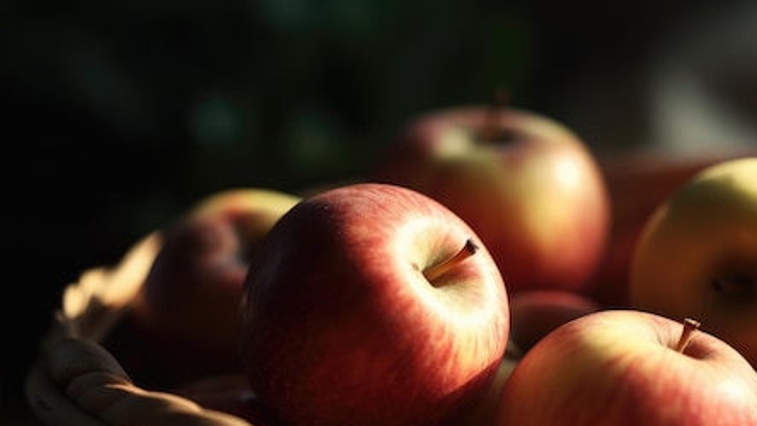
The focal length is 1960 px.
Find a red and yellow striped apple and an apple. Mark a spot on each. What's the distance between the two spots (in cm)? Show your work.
Red and yellow striped apple: pixel (374, 317), depth ≈ 54.3 cm
Apple: pixel (633, 387), depth ≈ 52.2 cm
Difference across the image ≈ 7.2 cm
Depth difference = 54.3 − 52.2 = 2.1 cm
Straight-line distance = √(difference across the image² + depth difference²) = √(7.2² + 2.1²) = 7.5 cm
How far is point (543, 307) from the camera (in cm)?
65.0
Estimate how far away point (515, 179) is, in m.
0.705
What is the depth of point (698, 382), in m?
0.525
